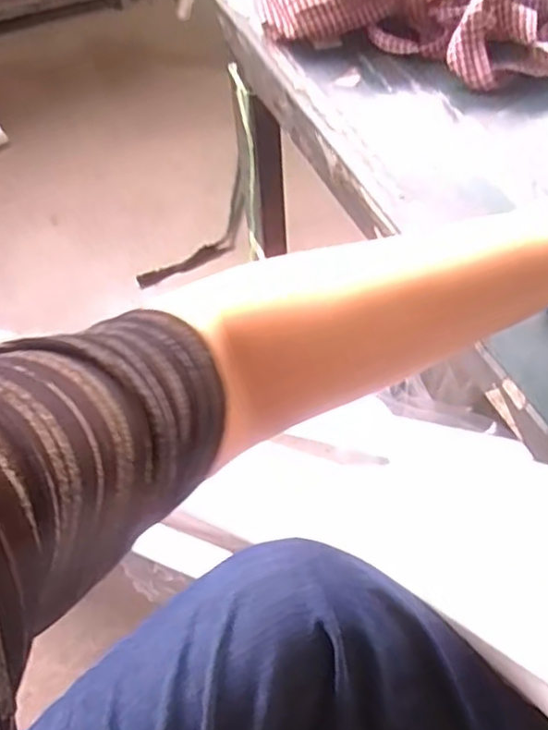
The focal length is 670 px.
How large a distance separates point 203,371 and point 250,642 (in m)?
0.194

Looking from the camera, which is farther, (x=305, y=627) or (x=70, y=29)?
(x=70, y=29)

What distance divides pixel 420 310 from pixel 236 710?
256 millimetres

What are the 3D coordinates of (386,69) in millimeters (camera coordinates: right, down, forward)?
(107, -273, 644)

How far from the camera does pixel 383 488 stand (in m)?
0.737

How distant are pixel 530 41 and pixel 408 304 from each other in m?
0.443

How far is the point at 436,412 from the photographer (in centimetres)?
76.3

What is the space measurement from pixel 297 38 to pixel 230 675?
0.569 meters

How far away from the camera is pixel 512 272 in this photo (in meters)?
0.304

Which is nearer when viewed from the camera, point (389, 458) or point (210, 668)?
point (210, 668)

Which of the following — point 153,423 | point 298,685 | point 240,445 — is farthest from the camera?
point 298,685

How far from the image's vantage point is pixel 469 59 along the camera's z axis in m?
0.619

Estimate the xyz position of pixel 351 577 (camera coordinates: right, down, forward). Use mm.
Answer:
(52, 141, 434)

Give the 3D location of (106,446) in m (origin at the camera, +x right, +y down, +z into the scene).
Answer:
(-0.057, 0.029, 0.238)

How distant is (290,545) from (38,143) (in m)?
1.713

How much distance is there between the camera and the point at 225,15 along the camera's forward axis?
729 mm

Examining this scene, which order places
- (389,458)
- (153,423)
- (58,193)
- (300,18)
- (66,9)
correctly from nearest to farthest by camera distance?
1. (153,423)
2. (300,18)
3. (389,458)
4. (58,193)
5. (66,9)

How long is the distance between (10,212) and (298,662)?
161.6 centimetres

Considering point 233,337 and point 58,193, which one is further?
point 58,193

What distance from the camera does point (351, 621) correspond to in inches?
16.13

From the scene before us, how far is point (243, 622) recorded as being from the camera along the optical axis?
1.311ft

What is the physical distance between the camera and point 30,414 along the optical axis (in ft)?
0.722

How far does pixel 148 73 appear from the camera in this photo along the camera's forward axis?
2.084m
